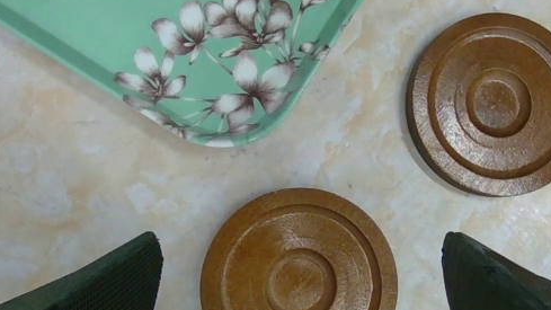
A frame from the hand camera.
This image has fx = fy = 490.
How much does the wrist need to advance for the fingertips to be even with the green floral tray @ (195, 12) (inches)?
6.8 in ahead.
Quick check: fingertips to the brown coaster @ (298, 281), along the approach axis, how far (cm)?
Looks like 5.2 cm.
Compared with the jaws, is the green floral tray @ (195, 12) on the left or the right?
My answer: left.
